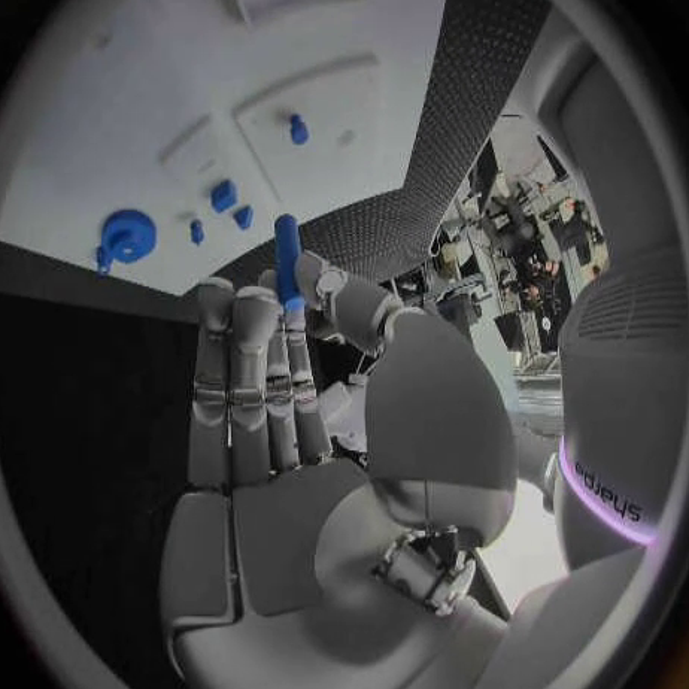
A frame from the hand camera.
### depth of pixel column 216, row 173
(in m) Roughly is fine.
0.13 m

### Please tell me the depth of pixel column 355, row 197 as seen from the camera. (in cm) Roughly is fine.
24 cm

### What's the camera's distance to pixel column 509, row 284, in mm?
1848 mm

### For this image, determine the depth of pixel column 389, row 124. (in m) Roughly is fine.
0.15 m

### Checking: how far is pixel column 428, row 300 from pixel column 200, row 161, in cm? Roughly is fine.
124 cm

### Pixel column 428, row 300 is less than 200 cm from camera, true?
yep

